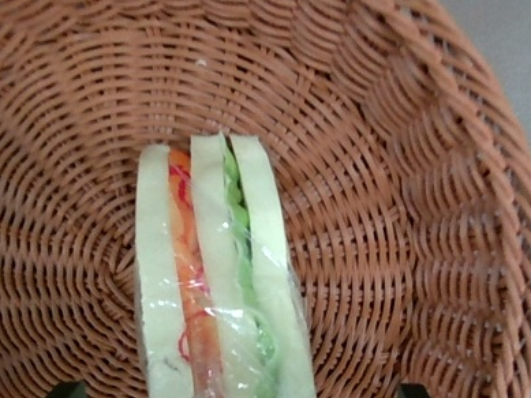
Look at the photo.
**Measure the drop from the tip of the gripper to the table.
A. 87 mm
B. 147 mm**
A

